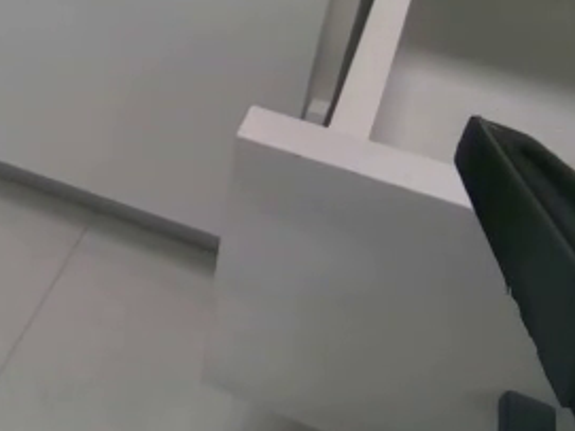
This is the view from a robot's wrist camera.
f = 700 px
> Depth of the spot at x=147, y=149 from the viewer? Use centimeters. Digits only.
62.9
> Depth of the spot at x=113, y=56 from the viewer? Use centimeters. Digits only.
55.5
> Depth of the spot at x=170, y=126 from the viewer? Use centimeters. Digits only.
59.9
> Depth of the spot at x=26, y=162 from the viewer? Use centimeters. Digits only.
69.0
